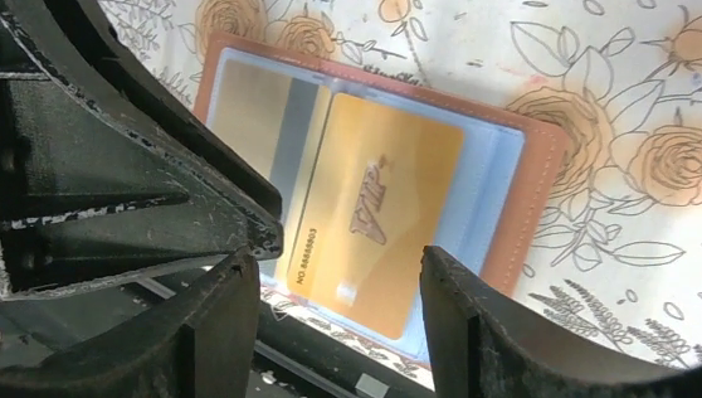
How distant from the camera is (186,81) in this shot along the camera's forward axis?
0.845 feet

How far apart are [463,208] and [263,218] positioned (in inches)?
2.86

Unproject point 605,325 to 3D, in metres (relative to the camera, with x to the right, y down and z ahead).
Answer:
(0.089, 0.044, 0.191)

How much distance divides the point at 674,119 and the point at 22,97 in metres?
0.19

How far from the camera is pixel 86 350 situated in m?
0.08

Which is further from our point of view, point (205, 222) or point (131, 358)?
point (205, 222)

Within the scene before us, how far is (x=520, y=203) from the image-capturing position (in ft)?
0.63

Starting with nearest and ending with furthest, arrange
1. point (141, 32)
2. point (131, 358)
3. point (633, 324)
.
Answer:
point (131, 358)
point (633, 324)
point (141, 32)

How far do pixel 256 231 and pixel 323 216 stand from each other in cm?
5.5

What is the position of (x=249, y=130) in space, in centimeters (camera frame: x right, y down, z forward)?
(-4.4, -2.9, 23.2)

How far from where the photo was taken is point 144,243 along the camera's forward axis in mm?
165

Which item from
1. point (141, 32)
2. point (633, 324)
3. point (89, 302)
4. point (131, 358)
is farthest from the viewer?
point (89, 302)

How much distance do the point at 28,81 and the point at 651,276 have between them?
197mm

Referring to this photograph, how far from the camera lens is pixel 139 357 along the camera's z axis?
7.6 cm

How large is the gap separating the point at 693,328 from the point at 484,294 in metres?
0.12

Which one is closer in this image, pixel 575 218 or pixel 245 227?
pixel 245 227

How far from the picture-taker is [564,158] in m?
0.19

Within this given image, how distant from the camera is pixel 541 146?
0.611 ft

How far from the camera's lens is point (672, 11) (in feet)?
0.56

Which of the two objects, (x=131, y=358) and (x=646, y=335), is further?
(x=646, y=335)

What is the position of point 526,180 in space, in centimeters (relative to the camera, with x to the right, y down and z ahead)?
(6.1, -0.6, 18.9)

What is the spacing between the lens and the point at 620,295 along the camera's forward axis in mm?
187

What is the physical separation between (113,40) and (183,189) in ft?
0.17
